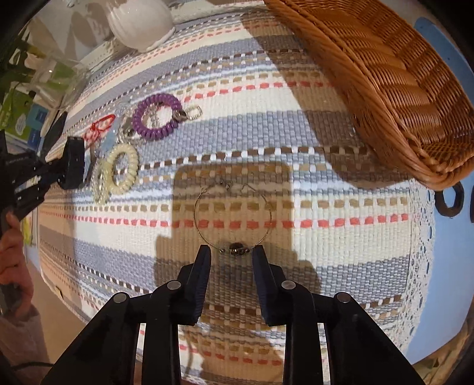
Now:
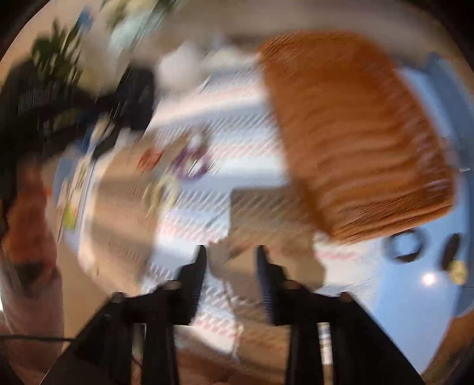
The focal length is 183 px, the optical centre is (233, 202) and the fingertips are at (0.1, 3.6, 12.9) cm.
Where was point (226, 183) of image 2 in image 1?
[210, 135]
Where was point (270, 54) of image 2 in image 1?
out of view
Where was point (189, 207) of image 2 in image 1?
[157, 180]
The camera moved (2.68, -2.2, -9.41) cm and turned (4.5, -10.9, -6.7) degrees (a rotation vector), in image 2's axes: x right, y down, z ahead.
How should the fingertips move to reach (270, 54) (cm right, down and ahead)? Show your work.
Same point in image 1: out of view, so can't triangulate
Depth by eye ~ 19.6 cm
Right of the camera ~ 5.3 cm
Down from the camera ~ -21.3 cm
Offset = (right, down, depth) - fingertips = (5.3, -21.3, 19.6) - (0.1, 3.6, 12.9) = (5.2, -24.9, 6.7) cm
Between the fingers? no
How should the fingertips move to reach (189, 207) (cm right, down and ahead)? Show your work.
Same point in image 1: (157, 180)
Lens distortion: too large to triangulate
Depth by eye ~ 26.8 cm
Right of the camera = (x - centre x) * depth / focal length = (189 - 233) * 26.8 / 183 = -6.4 cm
Down from the camera = (y - centre y) * depth / focal length = (207 - 202) * 26.8 / 183 = 0.7 cm
Offset = (right, down, depth) - fingertips = (-6.4, 0.7, 26.8) - (0.1, 3.6, 12.9) = (-6.5, -2.9, 13.9) cm
Between the fingers? no
